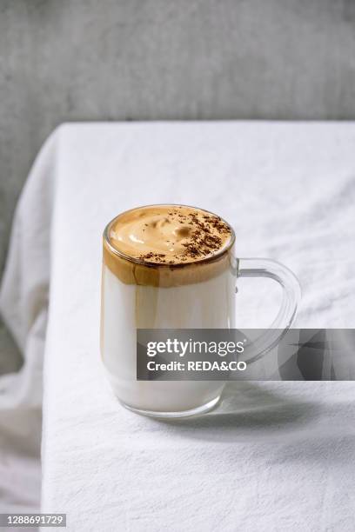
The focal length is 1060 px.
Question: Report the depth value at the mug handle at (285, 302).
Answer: 66.4 cm

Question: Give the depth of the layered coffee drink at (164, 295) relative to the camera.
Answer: 60.9 cm

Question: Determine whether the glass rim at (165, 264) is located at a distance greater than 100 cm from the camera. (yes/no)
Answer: no

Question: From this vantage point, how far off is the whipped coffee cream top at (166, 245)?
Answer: 63.2 cm

